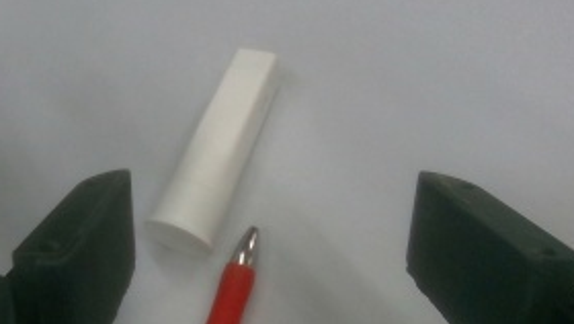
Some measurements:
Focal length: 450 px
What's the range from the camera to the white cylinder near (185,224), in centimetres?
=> About 15.2 cm
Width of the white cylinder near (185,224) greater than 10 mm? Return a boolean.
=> True
